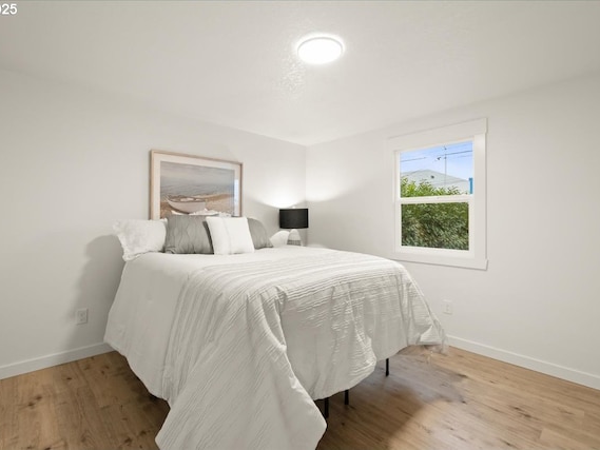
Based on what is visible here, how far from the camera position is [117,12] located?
1.59 meters

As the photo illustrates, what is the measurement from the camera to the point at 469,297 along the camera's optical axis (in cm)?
278

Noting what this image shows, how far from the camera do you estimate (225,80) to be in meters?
2.35

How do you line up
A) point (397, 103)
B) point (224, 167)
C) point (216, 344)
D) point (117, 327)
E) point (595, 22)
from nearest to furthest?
point (216, 344) < point (595, 22) < point (117, 327) < point (397, 103) < point (224, 167)

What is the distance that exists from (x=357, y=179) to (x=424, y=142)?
35.3 inches

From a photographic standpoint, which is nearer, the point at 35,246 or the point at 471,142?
the point at 35,246

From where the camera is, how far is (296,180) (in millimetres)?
4298

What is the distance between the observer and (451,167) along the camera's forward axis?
3.04m

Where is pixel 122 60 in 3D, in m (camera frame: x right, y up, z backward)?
(-1.19, 1.11, -2.08)

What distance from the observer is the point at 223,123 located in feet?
11.2

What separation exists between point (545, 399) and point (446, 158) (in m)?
2.13

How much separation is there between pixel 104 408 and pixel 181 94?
92.7 inches

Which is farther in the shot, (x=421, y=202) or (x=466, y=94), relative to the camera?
(x=421, y=202)

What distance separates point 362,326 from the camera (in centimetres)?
176

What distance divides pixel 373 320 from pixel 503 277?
1.50 metres

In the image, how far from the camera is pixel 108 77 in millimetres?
2330

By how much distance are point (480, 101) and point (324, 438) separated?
289 centimetres

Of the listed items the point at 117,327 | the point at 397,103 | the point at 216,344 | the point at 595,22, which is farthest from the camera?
the point at 397,103

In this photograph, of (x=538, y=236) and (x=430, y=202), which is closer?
(x=538, y=236)

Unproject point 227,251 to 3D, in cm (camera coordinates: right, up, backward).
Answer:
(-63, -23, -266)

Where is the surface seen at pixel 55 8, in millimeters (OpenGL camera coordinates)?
(-1239, 1096, -1576)

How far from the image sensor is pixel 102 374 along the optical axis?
7.61 feet

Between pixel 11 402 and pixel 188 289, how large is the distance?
58.2 inches
